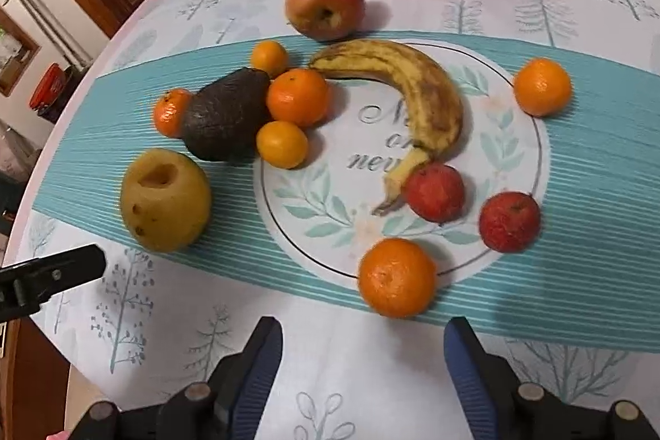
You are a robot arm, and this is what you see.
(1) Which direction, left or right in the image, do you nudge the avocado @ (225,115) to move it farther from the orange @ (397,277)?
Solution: Left.
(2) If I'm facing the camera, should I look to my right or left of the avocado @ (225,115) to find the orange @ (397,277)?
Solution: Left.
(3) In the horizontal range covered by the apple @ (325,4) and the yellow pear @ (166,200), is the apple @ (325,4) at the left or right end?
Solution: Right.
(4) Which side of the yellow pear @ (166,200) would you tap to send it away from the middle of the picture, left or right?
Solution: Right.
